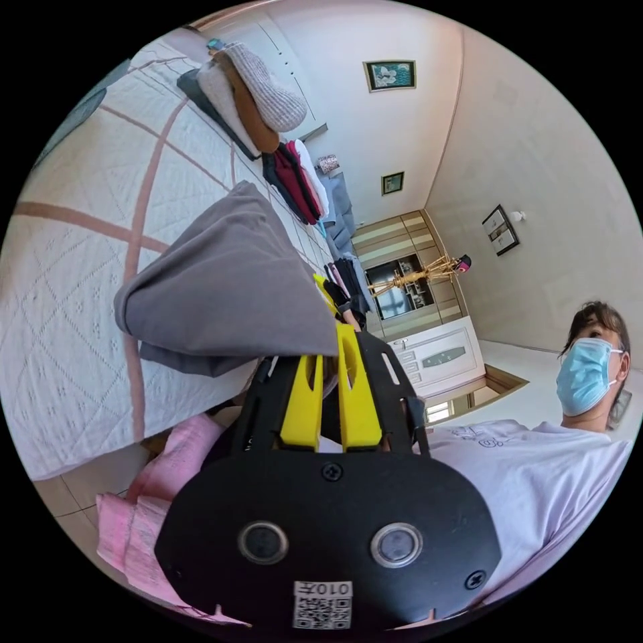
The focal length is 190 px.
(1) i need the depth for the surface at (x=457, y=215)
I need it in metres.
Solution: 2.73
(2) Estimate the real-world distance between the surface at (x=461, y=350) and the surface at (x=457, y=215). I need it in metres.
Solution: 2.65
(3) Say the depth of the surface at (x=293, y=220). I need it in metres.
Solution: 0.70
